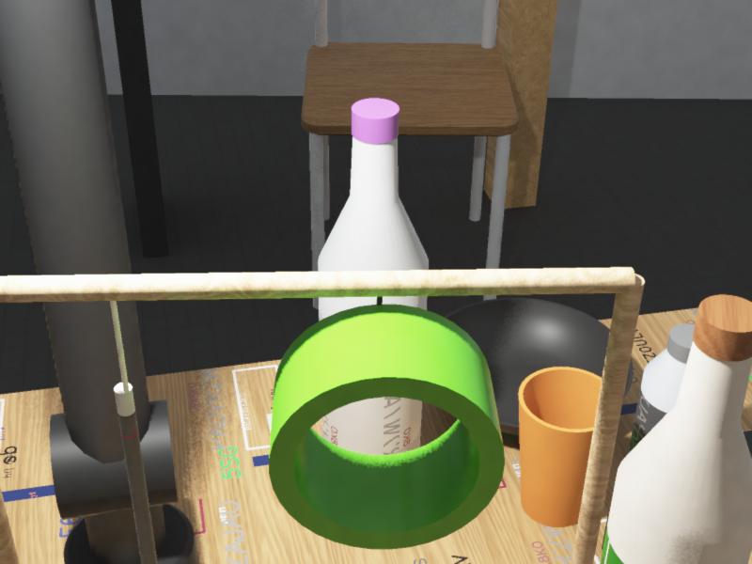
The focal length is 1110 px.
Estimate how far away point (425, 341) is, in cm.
44.7
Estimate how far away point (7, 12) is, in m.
0.510
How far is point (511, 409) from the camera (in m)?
0.911
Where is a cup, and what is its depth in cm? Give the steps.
Location: (554, 446)
Edge pixels: (537, 521), (563, 366)
Span in pixels = sqrt((563 - 537)^2 + (521 - 366)^2) = 157 px
True span ≈ 11.6 cm
Depth = focal length * true span / span in pixels = 1110 * 11.6 / 157 = 82.0 cm
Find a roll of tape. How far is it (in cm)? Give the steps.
Location: (393, 483)
Edge pixels: (386, 304), (386, 549)
Span in pixels = 549 - 304 = 245 px
True span ≈ 10.7 cm
Depth = focal length * true span / span in pixels = 1110 * 10.7 / 245 = 48.5 cm
